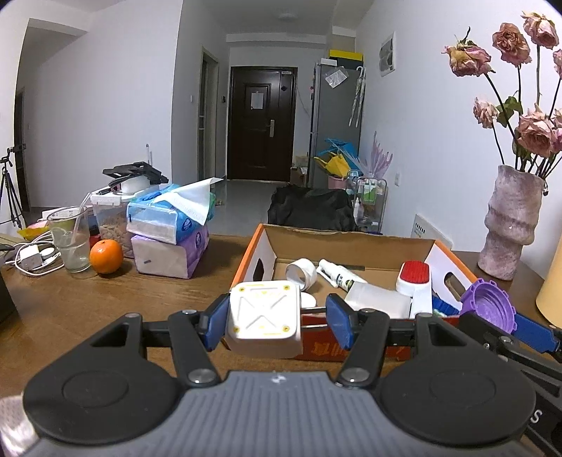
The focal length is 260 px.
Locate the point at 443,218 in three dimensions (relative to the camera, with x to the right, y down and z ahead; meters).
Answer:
(0.803, -0.082, 1.113)

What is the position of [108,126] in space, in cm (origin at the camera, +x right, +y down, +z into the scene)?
(-188.9, -119.1, 227.2)

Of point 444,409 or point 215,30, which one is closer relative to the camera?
point 444,409

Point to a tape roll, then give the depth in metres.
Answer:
(301, 271), 0.383 metres

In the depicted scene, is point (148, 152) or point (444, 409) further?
point (148, 152)

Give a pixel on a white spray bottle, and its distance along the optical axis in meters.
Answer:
(339, 275), 0.395 meters

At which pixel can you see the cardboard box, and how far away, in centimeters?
(351, 243), 44.6 centimeters

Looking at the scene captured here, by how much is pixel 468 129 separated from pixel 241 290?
4.000 ft

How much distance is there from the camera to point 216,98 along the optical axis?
3628mm

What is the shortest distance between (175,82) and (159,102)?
0.854ft

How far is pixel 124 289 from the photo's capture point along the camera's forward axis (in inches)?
13.96

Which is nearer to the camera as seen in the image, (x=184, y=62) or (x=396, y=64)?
(x=396, y=64)

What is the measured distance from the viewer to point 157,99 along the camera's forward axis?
2.21 m

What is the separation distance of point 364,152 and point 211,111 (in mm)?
2405

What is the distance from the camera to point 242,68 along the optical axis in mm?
3899

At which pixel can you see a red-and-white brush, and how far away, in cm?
(415, 281), 34.0 cm

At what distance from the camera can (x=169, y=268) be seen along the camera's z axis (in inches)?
15.45

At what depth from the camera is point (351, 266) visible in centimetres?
46.0

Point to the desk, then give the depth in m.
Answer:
(105, 299), 0.324 m

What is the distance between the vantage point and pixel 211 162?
12.329 feet

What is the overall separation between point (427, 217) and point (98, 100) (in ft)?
10.85

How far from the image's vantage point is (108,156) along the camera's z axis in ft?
7.87

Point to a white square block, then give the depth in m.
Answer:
[264,318], 0.128 m
